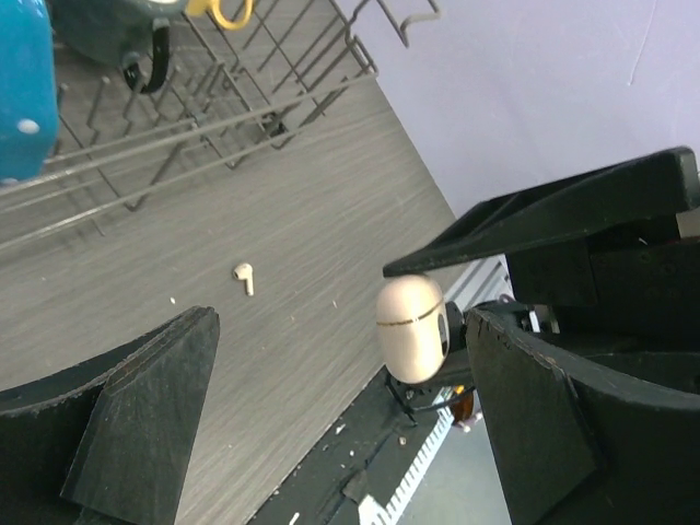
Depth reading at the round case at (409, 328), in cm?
16.9
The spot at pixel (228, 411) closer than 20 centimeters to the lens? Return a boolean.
False
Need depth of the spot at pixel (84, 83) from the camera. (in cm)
37.5
